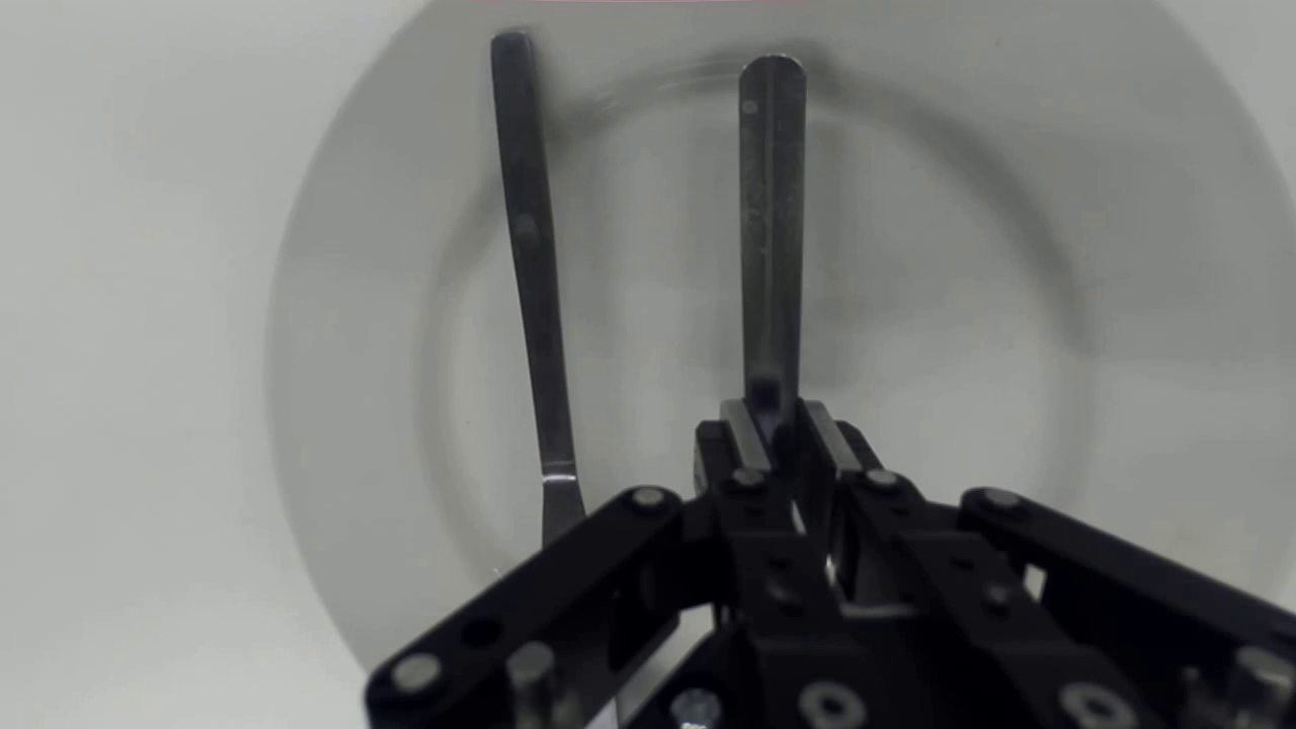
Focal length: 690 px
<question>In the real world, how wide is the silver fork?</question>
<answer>0.015 m</answer>
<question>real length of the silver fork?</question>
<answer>0.090 m</answer>
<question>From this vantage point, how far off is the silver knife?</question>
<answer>0.178 m</answer>
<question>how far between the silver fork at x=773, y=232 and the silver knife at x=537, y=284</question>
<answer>0.061 m</answer>
